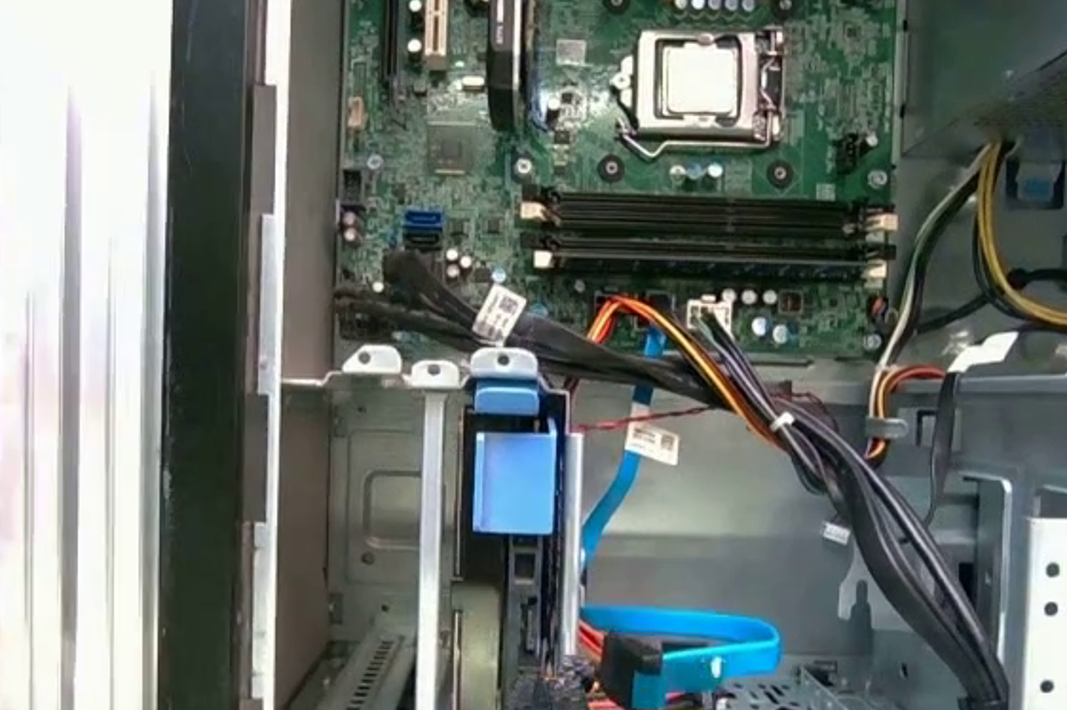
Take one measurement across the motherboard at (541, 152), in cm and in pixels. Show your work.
True span: about 24.4 cm
Edge pixels: (342, 152), (893, 152)
Apparent span = 893 - 342 = 551 px
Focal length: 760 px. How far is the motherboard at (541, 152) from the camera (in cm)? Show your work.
Depth = focal length * true span / apparent span = 760 * 24.4 / 551 = 33.7 cm
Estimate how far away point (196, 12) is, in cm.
17.6
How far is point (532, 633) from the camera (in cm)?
20.3
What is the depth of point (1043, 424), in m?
0.233
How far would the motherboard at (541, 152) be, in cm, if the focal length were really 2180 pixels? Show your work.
Depth = focal length * true span / apparent span = 2180 * 24.4 / 551 = 96.5 cm
